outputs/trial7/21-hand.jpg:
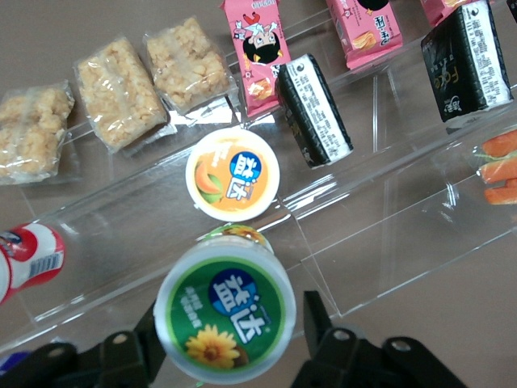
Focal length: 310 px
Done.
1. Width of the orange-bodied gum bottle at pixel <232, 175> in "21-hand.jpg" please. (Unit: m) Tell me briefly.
Somewhere near 0.054 m.
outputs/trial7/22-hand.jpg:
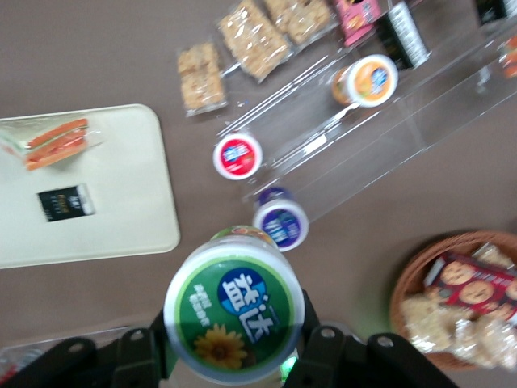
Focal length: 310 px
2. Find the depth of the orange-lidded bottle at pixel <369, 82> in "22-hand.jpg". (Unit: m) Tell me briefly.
Maybe 0.349 m.
